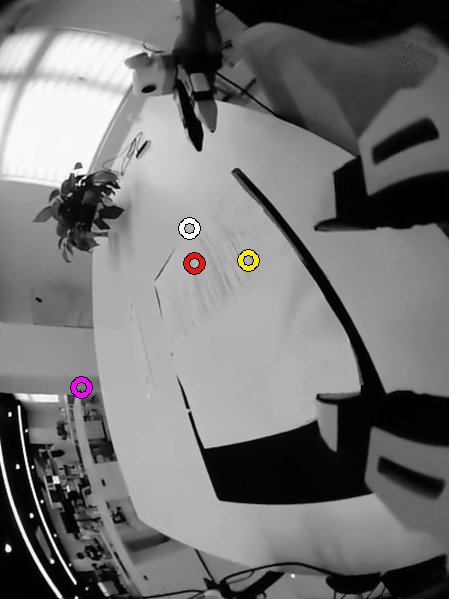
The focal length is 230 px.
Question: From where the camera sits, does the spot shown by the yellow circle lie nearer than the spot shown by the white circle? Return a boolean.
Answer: True

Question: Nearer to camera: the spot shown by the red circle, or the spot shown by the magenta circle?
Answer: The spot shown by the red circle is closer.

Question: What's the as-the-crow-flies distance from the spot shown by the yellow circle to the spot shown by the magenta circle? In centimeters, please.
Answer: Approximately 308.4 cm.

